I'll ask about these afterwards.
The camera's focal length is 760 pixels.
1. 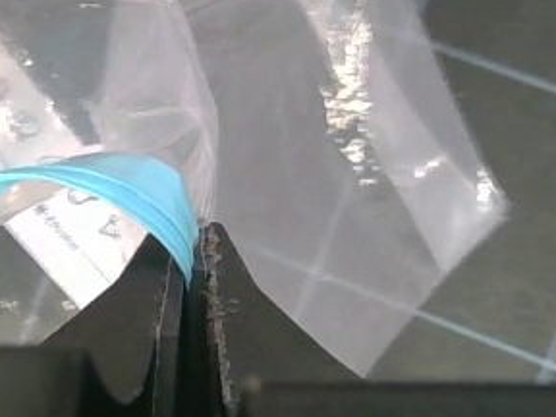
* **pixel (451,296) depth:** 13.0 in
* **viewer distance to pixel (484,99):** 12.8 in
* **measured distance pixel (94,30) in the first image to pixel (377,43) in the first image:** 4.8 in
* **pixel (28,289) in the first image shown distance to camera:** 13.1 in
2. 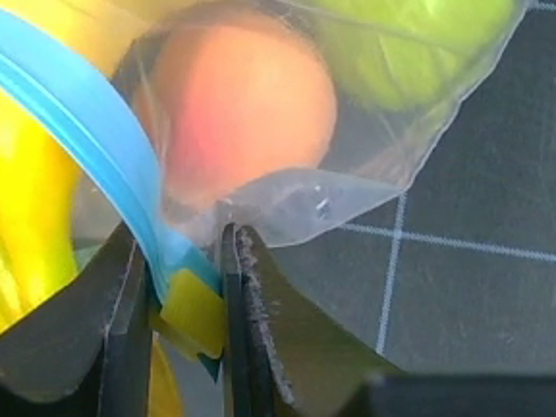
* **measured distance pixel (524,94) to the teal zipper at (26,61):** 10.4 in
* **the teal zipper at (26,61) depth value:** 4.8 in
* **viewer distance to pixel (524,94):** 13.4 in
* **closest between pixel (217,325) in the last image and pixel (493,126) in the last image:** pixel (217,325) in the last image
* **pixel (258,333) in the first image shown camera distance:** 3.6 in
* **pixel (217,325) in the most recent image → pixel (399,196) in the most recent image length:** 8.6 in
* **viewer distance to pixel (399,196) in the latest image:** 13.7 in
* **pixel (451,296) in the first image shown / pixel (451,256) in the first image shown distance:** 0.7 in
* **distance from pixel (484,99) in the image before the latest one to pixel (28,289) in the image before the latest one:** 8.4 in
